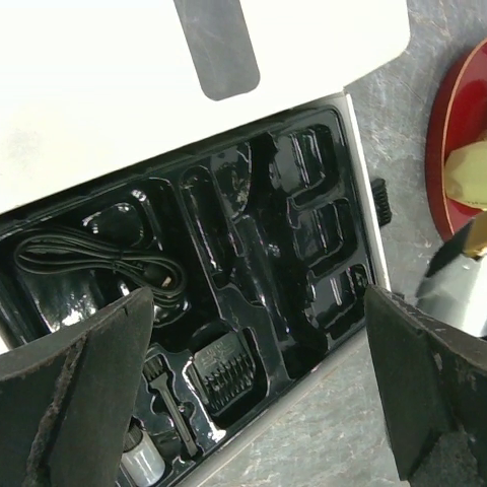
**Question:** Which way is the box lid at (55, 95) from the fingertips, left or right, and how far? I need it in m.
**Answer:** Around 0.096 m to the left.

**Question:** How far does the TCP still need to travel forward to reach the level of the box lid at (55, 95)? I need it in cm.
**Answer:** Roughly 9.2 cm ahead of the tips.

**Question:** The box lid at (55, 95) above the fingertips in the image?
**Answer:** Yes.

